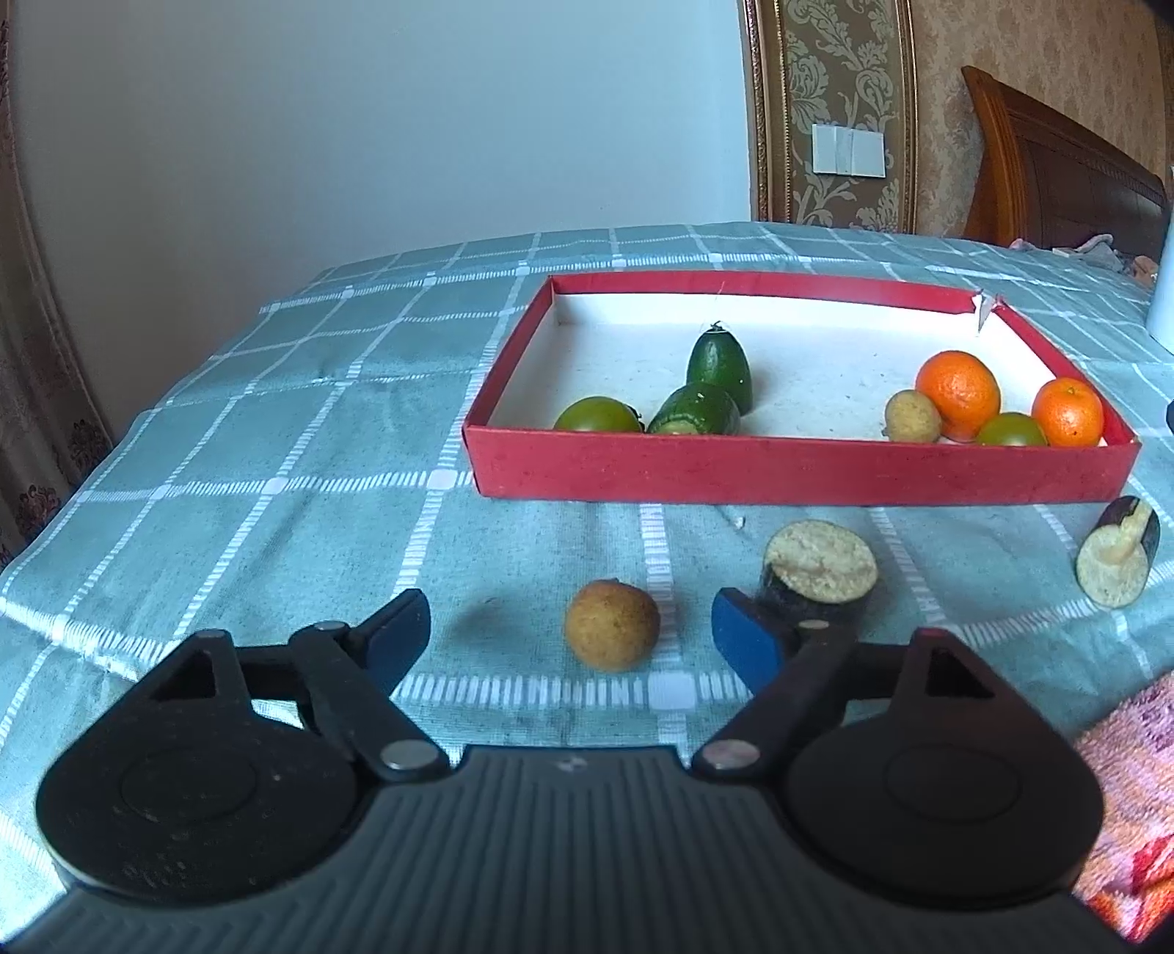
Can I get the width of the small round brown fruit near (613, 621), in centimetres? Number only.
2.6
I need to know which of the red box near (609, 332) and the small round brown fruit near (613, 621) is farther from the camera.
red box
